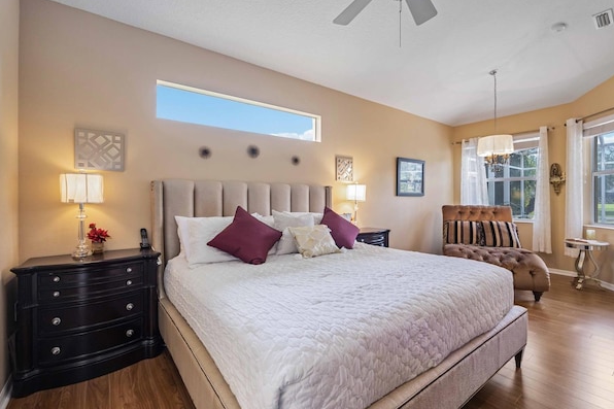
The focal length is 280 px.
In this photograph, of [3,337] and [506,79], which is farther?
[506,79]

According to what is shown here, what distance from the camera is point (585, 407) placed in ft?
5.90

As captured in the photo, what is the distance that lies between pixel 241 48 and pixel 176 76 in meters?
0.75

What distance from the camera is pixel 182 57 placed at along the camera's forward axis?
114 inches

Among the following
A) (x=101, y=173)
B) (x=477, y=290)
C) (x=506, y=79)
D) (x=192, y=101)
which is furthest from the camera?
(x=506, y=79)

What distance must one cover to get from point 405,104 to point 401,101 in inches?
6.8

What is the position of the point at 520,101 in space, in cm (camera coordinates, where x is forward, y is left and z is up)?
(476, -358, 173)

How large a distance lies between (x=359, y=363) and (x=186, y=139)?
8.61ft

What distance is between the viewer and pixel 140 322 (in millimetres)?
2274

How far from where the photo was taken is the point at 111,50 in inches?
99.8

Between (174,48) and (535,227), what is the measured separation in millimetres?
5978

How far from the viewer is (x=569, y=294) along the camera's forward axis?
12.5ft

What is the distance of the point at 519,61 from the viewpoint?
363cm

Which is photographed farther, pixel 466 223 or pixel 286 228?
pixel 466 223

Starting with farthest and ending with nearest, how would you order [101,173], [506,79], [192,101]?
[506,79], [192,101], [101,173]

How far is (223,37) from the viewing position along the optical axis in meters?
2.84

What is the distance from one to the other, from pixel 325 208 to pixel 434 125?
138 inches

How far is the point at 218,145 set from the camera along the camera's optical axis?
3080 millimetres

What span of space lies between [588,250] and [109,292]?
581 centimetres

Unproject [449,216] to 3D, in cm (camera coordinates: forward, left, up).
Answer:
(506, -253, -21)

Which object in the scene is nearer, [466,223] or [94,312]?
[94,312]

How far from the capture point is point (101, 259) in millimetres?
2134

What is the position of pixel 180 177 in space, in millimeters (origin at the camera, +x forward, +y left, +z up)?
(2857, 1275, 274)
